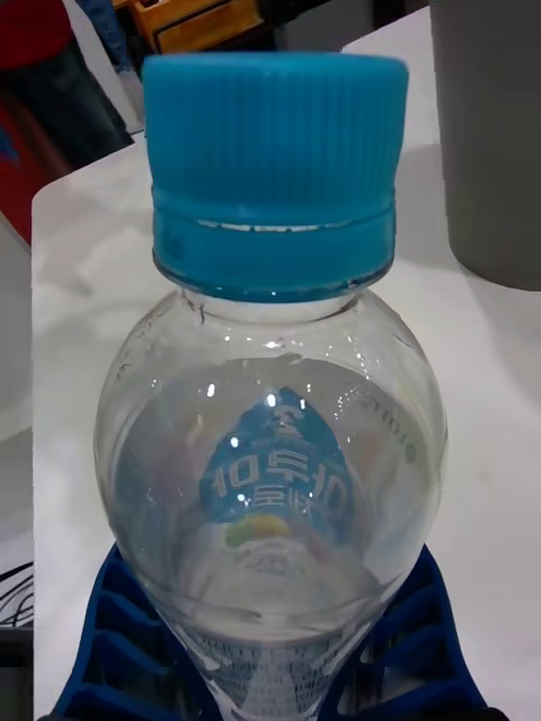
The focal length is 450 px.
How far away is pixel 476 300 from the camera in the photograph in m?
0.364

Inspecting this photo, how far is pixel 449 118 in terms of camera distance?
30.3cm

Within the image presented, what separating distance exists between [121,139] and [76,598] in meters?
1.736

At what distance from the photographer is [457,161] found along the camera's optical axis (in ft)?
1.047

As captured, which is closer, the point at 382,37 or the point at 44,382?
the point at 44,382

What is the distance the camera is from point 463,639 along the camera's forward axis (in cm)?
23.1

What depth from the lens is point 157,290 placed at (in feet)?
1.636

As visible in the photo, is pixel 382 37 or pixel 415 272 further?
pixel 382 37

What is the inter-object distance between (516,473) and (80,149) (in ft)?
5.707

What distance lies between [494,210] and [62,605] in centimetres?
41.0

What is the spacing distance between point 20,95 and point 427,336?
163.0 cm

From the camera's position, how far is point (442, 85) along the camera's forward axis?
292 millimetres

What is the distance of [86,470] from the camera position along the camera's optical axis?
1.196 ft

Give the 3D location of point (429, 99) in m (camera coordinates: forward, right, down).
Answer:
(0.585, 0.220, -0.354)

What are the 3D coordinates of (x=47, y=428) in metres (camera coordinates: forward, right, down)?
(0.404, -0.200, 0.060)

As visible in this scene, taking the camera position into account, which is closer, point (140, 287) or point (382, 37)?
point (140, 287)

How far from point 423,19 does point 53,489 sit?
0.930 m

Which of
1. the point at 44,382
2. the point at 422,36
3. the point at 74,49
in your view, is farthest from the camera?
the point at 74,49

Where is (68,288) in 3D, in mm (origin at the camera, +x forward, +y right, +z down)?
(545, -244, -93)

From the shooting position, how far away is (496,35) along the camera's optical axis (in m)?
0.234

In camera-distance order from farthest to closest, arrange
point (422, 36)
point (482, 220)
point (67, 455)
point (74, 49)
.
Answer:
point (74, 49) → point (422, 36) → point (67, 455) → point (482, 220)

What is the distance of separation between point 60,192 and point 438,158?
0.595 m

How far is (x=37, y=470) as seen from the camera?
14.83 inches
